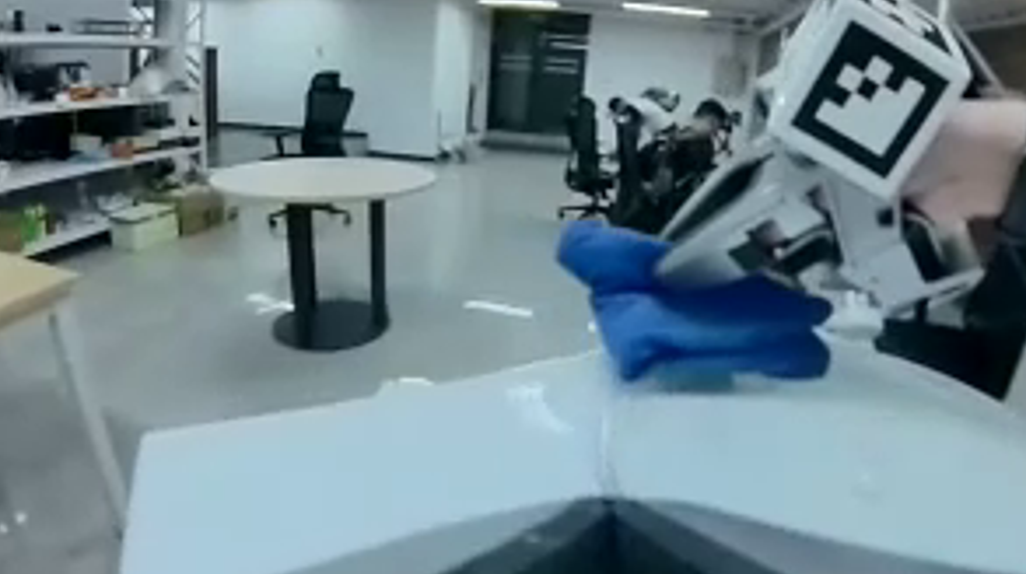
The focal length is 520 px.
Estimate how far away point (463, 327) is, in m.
2.597
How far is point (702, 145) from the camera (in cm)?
310.7
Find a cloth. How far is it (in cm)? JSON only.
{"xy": [751, 327], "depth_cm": 28.7}
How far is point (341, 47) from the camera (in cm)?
542.6
